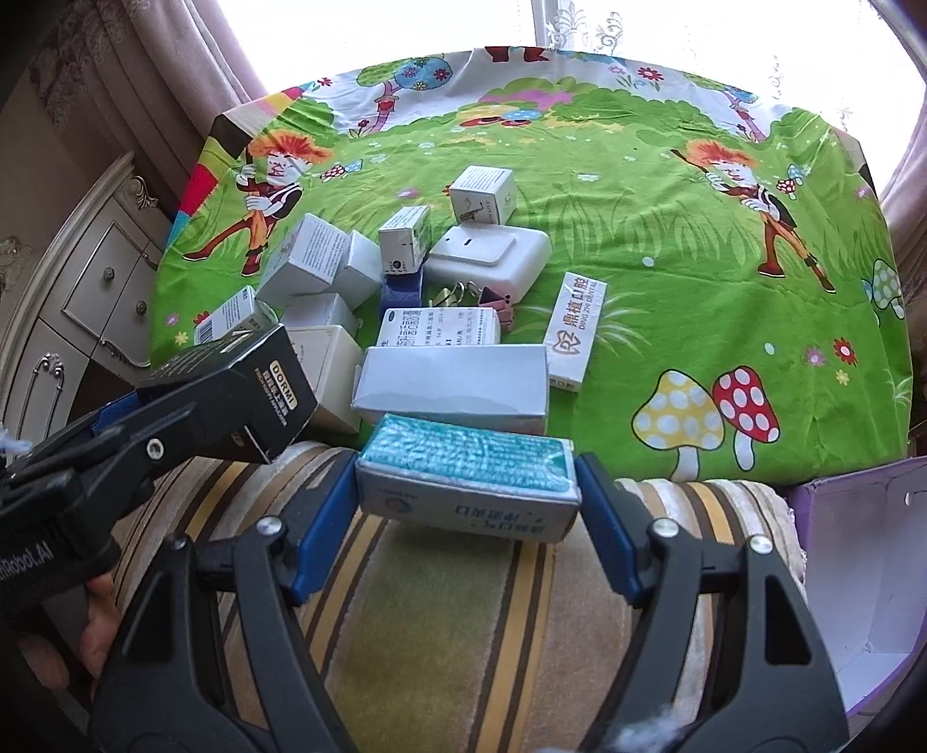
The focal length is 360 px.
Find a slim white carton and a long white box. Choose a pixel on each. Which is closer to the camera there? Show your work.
Slim white carton: pixel (574, 328), depth: about 21.2 cm
Long white box: pixel (454, 384), depth: about 15.3 cm
Compare the depths: 15.3 < 21.2
Closer: long white box
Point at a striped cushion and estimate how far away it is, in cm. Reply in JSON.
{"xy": [440, 625], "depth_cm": 9.5}
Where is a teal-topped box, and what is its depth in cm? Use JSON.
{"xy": [470, 479], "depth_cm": 10.2}
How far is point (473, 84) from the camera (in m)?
0.46
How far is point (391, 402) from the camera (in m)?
0.15
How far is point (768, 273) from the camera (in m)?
0.23
